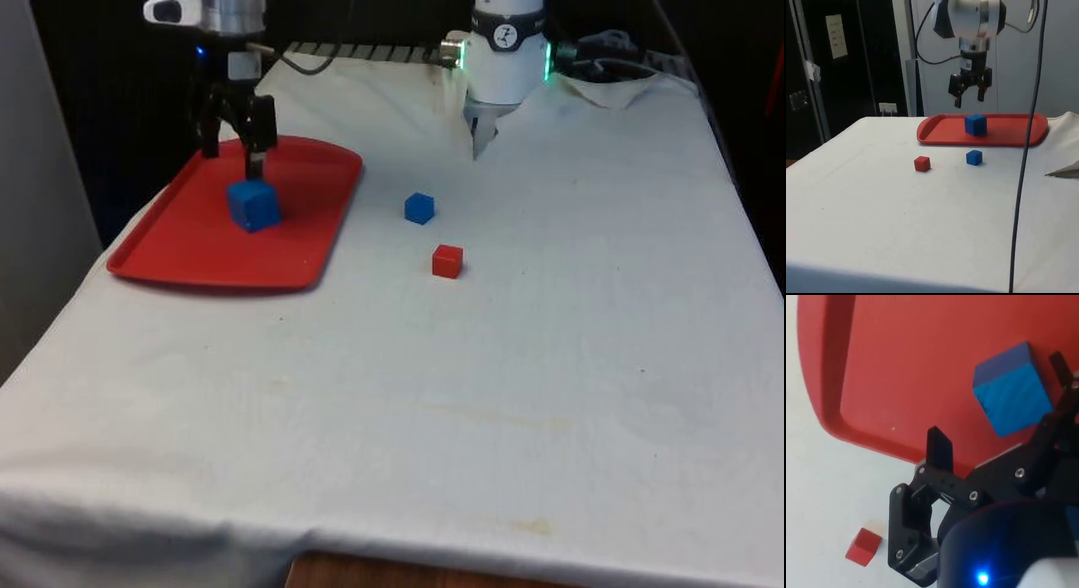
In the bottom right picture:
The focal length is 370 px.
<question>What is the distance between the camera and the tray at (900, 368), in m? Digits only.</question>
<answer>0.338</answer>
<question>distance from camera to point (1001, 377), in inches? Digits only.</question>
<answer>10.9</answer>
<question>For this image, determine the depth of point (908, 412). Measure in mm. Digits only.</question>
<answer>362</answer>
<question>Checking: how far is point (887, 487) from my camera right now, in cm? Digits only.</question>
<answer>42.5</answer>
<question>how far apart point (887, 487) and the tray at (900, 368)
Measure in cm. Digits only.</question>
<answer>14.9</answer>
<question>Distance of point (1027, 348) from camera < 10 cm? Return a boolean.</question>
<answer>False</answer>
